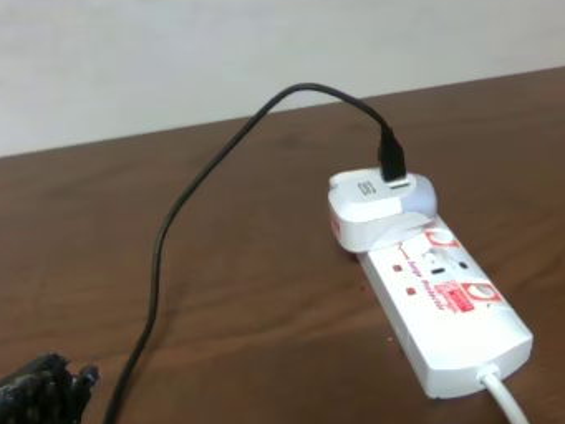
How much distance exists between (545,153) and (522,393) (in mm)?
281

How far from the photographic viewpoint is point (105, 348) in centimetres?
34.2

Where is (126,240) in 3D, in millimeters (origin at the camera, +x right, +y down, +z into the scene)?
(-122, 23, 438)

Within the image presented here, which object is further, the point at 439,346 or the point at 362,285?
the point at 362,285

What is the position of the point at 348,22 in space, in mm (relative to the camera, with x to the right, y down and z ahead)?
(75, -211, 587)

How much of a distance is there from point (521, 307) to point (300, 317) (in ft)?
0.46

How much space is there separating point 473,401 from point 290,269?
15.4cm

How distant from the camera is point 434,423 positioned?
10.68 inches

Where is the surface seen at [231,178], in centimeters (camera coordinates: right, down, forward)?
(-4.6, -3.2, 50.5)

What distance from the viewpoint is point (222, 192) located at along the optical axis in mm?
486

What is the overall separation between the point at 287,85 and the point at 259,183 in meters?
0.17

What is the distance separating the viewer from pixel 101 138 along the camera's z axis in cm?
61.4

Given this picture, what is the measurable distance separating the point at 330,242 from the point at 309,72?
0.27 m

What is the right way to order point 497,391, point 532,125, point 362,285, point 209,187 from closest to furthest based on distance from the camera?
1. point 497,391
2. point 362,285
3. point 209,187
4. point 532,125

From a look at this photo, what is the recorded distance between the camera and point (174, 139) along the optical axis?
1.934 ft

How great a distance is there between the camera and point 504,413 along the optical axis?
0.27m

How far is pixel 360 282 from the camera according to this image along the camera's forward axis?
0.36 metres

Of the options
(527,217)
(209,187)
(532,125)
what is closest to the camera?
(527,217)

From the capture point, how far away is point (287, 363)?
1.035 ft

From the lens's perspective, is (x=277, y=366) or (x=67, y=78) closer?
(x=277, y=366)

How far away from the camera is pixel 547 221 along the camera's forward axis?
1.310 feet

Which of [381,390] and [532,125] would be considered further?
[532,125]

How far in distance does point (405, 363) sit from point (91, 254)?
25.5 centimetres
